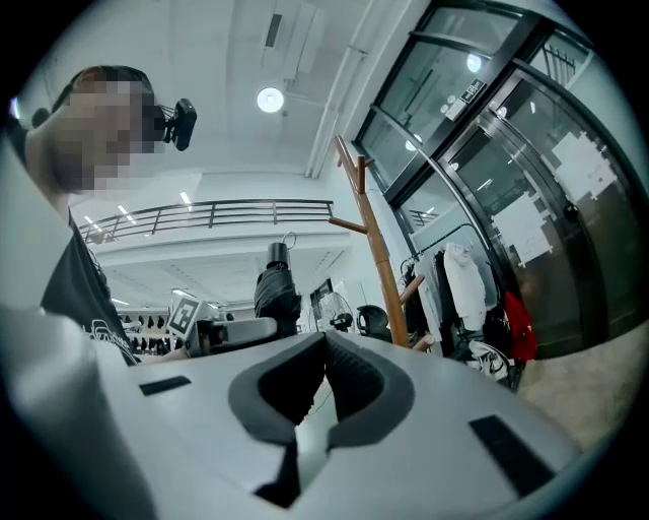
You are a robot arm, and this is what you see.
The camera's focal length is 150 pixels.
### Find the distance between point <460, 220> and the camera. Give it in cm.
Maybe 132 cm.

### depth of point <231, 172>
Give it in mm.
3186 mm or so.

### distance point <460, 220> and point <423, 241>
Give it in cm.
It comes to 56 cm.

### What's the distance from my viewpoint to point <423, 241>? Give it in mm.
Looks like 1827 mm.

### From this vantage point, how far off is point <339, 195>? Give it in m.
Its depth is about 3.11 m.

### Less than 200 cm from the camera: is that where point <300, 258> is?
no

